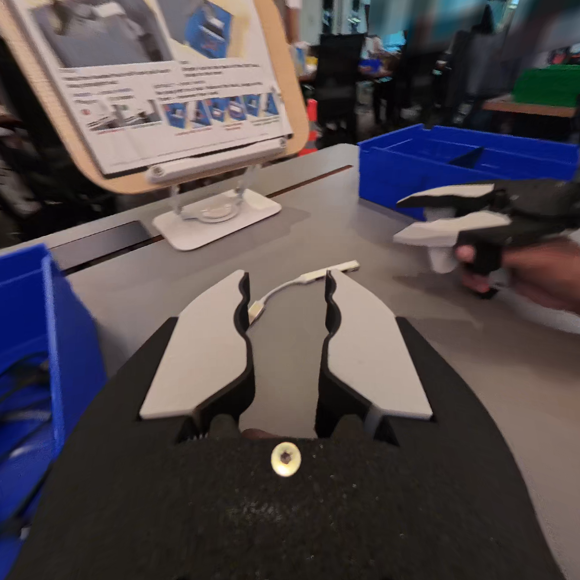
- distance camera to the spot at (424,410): 6 cm.
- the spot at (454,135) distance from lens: 50 cm.
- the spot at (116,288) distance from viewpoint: 35 cm.
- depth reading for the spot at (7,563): 16 cm.
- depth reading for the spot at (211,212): 49 cm.
